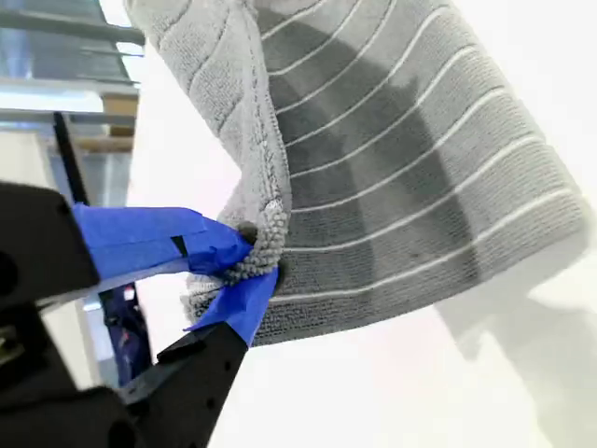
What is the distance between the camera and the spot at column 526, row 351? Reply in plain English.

Looks like 18.3 cm.

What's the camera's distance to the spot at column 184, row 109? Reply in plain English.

About 54.6 cm from the camera.

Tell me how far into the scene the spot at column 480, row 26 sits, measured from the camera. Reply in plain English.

Around 18.8 cm.

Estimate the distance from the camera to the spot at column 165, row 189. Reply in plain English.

Maybe 65.3 cm.

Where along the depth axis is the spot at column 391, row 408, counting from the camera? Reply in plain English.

Its depth is about 25.5 cm.

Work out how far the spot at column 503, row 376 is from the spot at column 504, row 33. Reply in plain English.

roughly 15.1 cm

